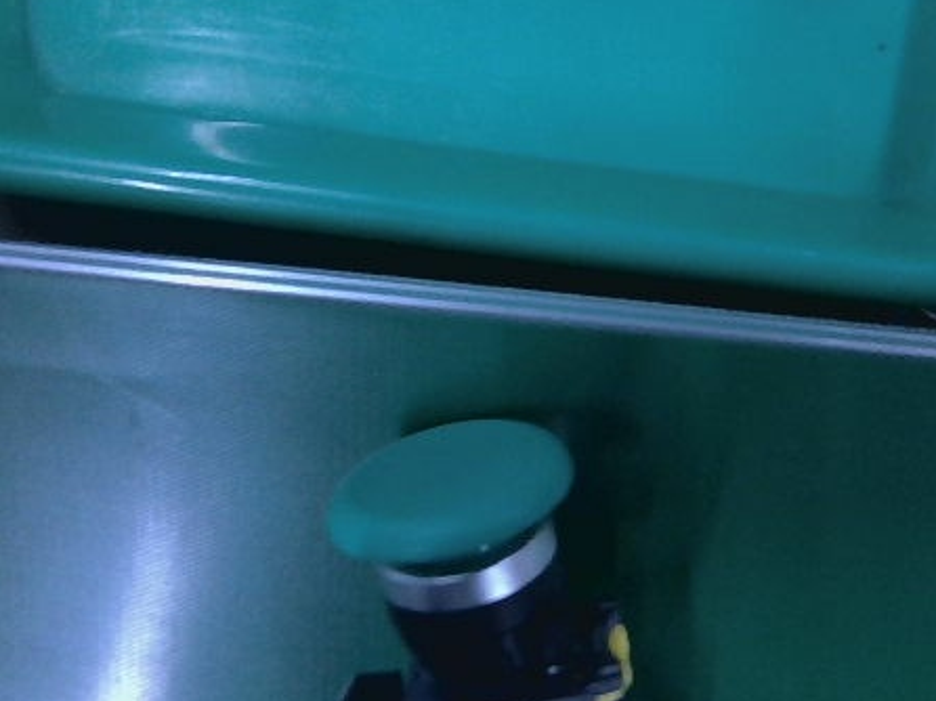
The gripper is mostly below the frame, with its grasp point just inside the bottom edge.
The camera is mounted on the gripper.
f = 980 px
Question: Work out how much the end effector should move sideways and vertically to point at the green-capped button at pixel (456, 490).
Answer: left by 3.5 centimetres; up by 3.5 centimetres

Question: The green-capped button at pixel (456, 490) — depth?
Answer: approx. 15.2 centimetres

